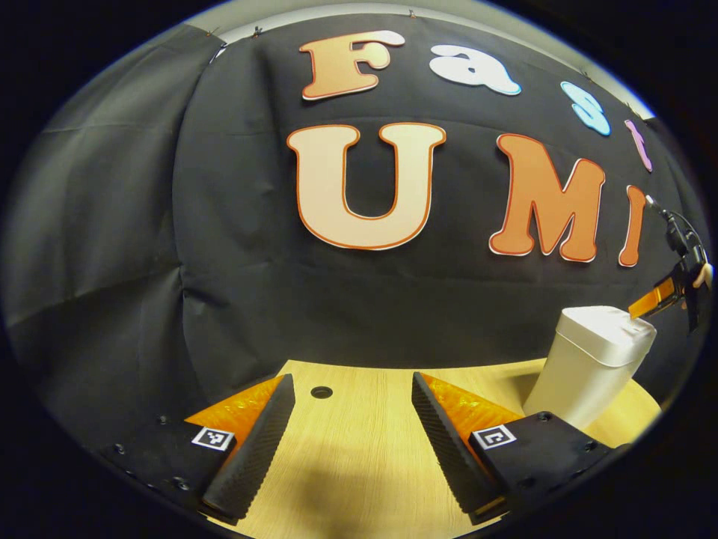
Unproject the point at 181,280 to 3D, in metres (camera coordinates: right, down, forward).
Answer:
(-0.395, 0.026, 0.428)

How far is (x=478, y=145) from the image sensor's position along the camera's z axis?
406mm

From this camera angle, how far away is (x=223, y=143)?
433mm

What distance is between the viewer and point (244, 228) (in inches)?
20.41

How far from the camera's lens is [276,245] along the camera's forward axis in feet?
1.869

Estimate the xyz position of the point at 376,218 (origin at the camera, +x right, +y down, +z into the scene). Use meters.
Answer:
(0.038, -0.124, 0.506)

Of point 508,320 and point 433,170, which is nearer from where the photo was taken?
point 433,170

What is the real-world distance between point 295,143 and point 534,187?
55.6cm

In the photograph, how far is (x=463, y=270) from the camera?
518mm

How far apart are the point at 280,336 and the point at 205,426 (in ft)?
2.038

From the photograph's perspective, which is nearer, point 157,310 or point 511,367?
point 157,310

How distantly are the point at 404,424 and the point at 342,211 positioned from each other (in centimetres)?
57.2

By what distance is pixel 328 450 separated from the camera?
0.363m

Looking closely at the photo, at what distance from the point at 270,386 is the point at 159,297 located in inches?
18.00

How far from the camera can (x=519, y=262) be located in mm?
485

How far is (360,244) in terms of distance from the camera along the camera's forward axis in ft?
1.741

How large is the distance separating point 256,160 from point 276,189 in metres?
0.105

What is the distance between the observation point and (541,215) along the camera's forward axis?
1.379ft

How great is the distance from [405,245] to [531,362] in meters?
0.648

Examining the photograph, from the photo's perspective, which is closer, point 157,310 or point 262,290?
point 157,310

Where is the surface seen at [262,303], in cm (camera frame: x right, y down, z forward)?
(-25.3, 10.2, 59.0)
